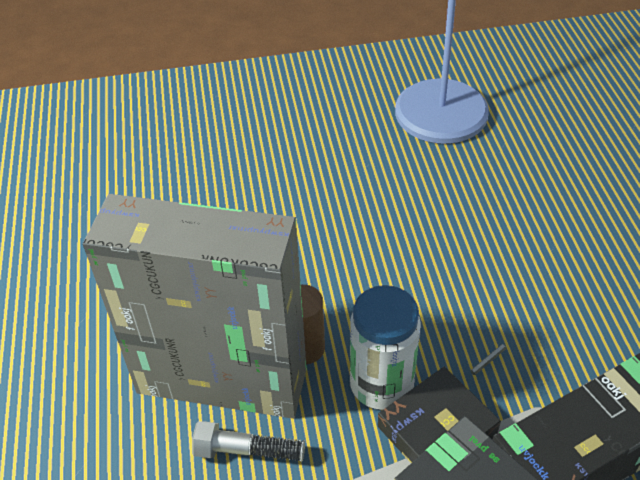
Operator: The point at (190, 413) — depth? Give it in cm. Just the number.
Robot: 80.5
Operator: Is the jar near (383, 345) at less than 170 cm from the camera? Yes or no?
Robot: Yes.
Operator: Report the depth value at the box near (433, 414). Give it in cm. Just the number.
Robot: 76.6
Operator: Which is farther away in this picture, the point at (100, 135) or the point at (262, 234)?
Robot: point at (100, 135)
Operator: Which is closest to the camera between the point at (399, 377) and the point at (429, 311)?
Robot: point at (399, 377)
Operator: Estimate the camera's range to the bolt near (242, 443). Give it in cm. Just the number.
Robot: 75.5
Operator: how far away is the point at (357, 337) from the camera in this shot
Give it in cm. Just the number.
Robot: 73.2
